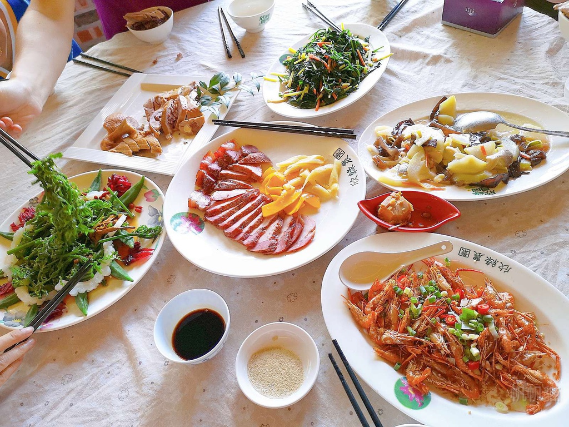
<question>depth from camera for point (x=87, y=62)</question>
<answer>98.8 centimeters</answer>
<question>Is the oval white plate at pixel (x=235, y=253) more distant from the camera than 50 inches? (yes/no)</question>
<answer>no</answer>
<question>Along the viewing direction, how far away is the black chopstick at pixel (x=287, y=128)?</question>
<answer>69.1 centimeters</answer>
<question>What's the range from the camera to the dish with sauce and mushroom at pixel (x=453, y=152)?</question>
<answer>60.4 centimeters</answer>
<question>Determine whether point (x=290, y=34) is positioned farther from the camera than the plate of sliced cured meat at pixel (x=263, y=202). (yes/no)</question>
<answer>yes</answer>
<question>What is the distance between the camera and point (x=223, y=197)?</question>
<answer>64.5 centimeters</answer>
